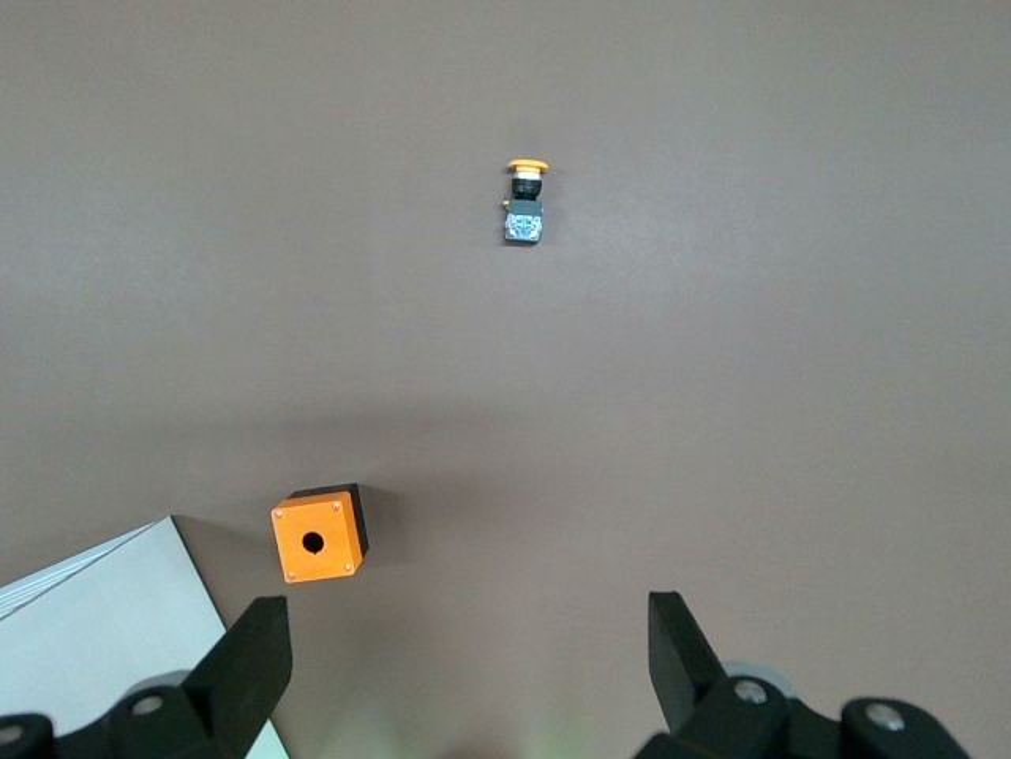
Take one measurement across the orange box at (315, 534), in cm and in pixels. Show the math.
Real span ≈ 8.6 cm
Endpoints: (276, 540), (364, 527)
Span in the image = sqrt((364 - 276)^2 + (540 - 527)^2) = 89 px
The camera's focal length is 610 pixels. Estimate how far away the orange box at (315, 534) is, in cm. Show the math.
Distance from the camera = focal length * real span / span in the image = 610 * 8.6 / 89 = 58.9 cm
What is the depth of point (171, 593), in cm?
61.5
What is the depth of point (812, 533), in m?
0.660
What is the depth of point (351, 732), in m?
0.700
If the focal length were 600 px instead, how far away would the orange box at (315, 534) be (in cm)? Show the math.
Distance from the camera = focal length * real span / span in the image = 600 * 8.6 / 89 = 58.0 cm
